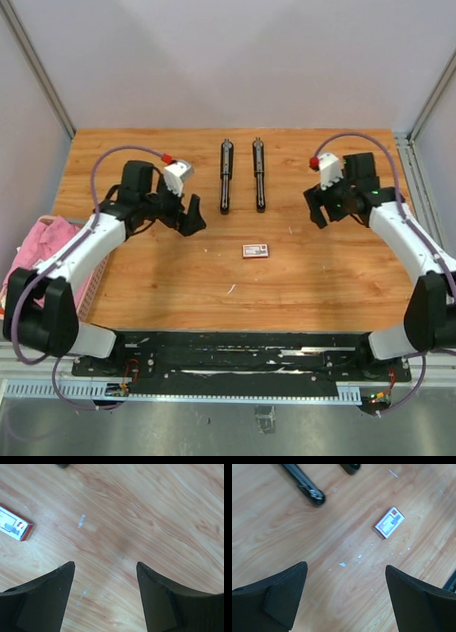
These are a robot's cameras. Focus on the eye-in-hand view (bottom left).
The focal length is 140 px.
fingertips to the short strip at (x=81, y=521) along approach axis (metres): 0.123
the short strip at (x=81, y=521) horizontal side vs hand: left
the small red-and-white box at (x=15, y=527) forward offset from the fingertips along the gripper's pointing direction (metres): 0.098
the small red-and-white box at (x=15, y=527) lateral offset from jaws (metres; positive means right): -0.161
